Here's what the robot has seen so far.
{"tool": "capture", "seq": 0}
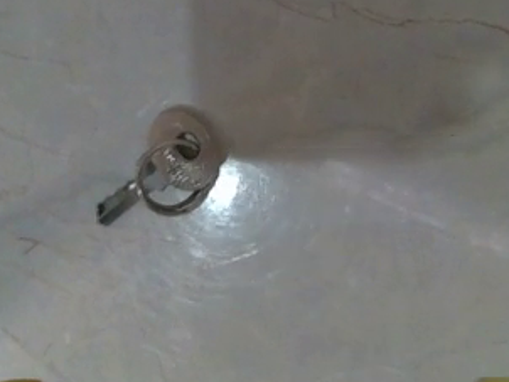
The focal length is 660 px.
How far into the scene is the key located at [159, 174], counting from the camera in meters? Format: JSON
{"answer_m": 0.133}

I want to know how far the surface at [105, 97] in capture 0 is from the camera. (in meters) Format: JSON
{"answer_m": 0.128}

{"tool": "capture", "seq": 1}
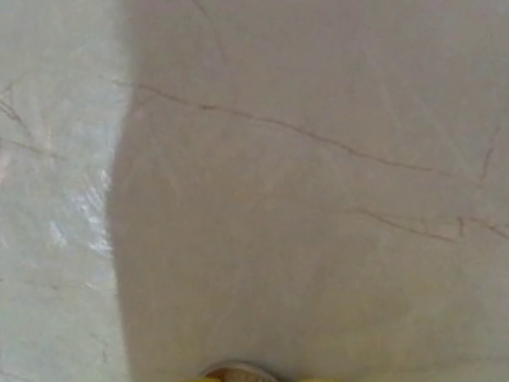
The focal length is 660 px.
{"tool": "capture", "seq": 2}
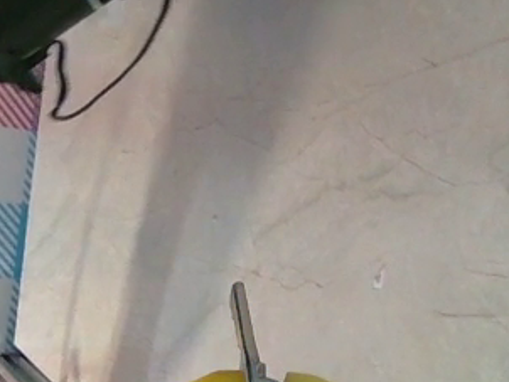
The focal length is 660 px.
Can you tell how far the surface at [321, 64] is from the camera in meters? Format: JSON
{"answer_m": 0.328}

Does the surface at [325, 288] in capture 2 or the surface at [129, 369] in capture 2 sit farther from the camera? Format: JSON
{"answer": "surface at [129, 369] in capture 2"}

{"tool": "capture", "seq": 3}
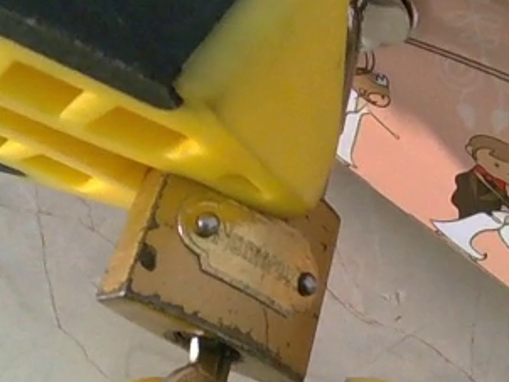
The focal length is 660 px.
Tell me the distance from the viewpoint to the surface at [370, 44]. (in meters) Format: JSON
{"answer_m": 0.132}

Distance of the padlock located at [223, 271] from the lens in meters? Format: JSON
{"answer_m": 0.082}

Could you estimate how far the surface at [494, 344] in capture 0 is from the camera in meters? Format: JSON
{"answer_m": 0.130}

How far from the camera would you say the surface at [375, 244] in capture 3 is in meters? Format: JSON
{"answer_m": 0.174}

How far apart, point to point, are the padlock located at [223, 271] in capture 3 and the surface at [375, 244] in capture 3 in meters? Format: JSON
{"answer_m": 0.098}

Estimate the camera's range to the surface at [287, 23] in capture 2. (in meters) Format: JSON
{"answer_m": 0.353}

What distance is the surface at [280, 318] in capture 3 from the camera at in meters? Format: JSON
{"answer_m": 0.086}

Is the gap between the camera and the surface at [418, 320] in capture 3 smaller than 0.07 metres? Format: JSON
{"answer": false}

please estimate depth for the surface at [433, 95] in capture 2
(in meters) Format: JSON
{"answer_m": 0.267}

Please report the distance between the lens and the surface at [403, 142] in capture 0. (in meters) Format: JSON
{"answer_m": 0.118}

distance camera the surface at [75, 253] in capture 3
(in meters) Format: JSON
{"answer_m": 0.163}

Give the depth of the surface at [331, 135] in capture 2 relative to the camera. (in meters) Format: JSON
{"answer_m": 0.317}

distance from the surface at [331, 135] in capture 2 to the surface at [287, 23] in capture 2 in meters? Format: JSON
{"answer_m": 0.076}

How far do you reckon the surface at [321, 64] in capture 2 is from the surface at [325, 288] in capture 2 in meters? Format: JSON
{"answer_m": 0.109}

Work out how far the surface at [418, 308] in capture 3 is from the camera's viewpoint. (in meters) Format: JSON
{"answer_m": 0.167}

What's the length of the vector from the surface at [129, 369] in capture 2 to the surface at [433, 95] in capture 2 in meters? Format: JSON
{"answer_m": 0.310}

